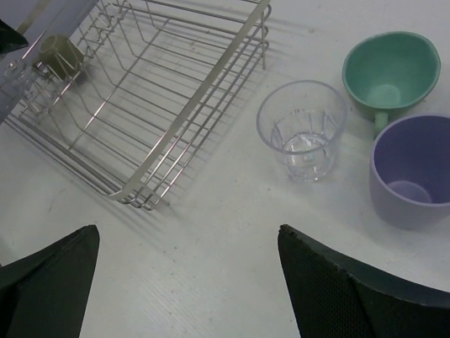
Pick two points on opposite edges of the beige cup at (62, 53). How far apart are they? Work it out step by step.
Actual size: about 6.0 cm
Opposite edges: (49, 67), (73, 43)
Apparent size = sqrt((73 - 49)^2 + (67 - 43)^2) = 34 px
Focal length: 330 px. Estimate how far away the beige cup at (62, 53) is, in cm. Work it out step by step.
Distance from the camera = focal length * actual size / apparent size = 330 * 6.0 / 34 = 58.2 cm
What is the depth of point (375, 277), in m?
0.085
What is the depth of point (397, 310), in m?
0.063
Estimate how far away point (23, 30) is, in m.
0.552
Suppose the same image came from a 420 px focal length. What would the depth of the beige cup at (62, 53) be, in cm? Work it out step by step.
Distance from the camera = focal length * actual size / apparent size = 420 * 6.0 / 34 = 74.1 cm
